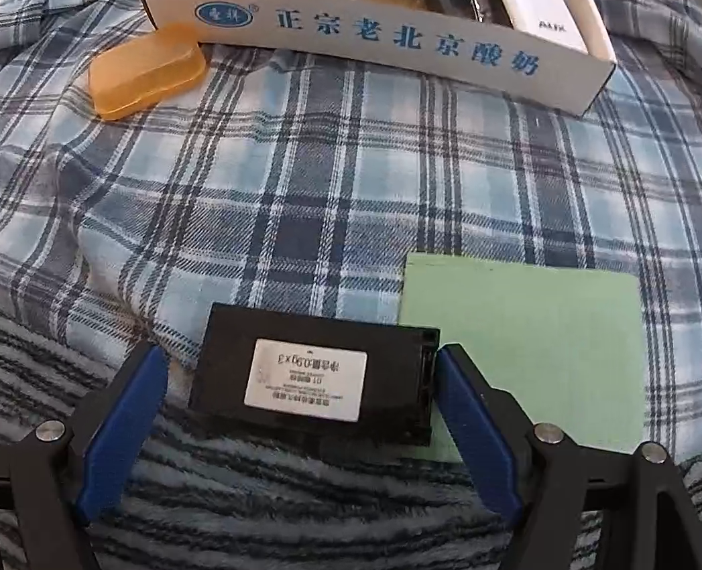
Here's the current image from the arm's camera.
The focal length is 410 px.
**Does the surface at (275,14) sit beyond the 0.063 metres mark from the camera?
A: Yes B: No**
A

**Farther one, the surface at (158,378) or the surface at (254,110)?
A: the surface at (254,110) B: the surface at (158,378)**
A

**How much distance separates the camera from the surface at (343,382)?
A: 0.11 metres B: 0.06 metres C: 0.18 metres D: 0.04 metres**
A

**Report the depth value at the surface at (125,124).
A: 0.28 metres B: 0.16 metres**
B

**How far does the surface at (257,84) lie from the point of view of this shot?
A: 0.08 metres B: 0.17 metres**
B

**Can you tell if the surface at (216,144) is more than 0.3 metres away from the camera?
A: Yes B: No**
B

